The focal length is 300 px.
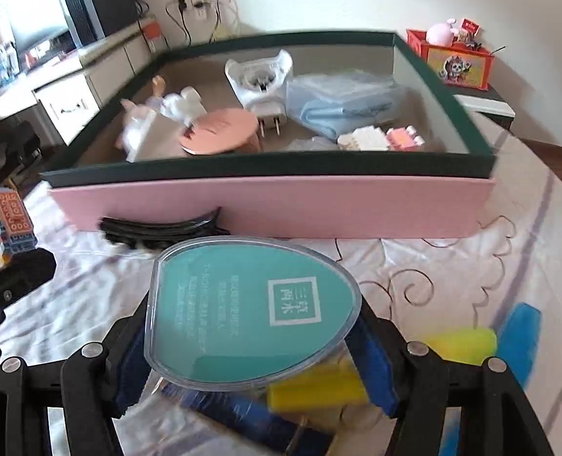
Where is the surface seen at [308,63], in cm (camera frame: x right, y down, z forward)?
(3.5, -18.5, 30.2)

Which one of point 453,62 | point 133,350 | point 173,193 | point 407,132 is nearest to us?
point 133,350

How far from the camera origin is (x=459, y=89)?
901mm

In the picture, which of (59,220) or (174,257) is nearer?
(174,257)

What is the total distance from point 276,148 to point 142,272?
0.437 ft

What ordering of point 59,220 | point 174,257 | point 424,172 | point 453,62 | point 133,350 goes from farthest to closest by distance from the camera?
point 453,62 → point 59,220 → point 424,172 → point 174,257 → point 133,350

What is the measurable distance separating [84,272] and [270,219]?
13.1 cm

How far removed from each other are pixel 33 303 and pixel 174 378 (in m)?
0.16

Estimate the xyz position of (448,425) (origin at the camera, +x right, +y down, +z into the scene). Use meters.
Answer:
(0.078, 0.089, 0.098)

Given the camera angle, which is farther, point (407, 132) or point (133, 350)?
point (407, 132)

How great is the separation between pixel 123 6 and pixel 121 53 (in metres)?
0.25

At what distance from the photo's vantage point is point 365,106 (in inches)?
7.90

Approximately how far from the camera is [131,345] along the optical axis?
0.07 metres

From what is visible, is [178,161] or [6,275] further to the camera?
[178,161]

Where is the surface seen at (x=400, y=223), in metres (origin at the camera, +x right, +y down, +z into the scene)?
(0.066, -0.002, 0.156)

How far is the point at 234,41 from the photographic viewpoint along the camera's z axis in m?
0.29

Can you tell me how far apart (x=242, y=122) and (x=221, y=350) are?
123 millimetres

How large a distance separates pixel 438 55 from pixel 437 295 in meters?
1.10

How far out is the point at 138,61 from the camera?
0.99 metres

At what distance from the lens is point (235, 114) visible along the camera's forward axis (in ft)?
0.55

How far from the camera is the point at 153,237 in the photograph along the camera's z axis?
17.1 cm

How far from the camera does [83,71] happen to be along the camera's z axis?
2.398 feet

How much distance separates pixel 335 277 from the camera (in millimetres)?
97
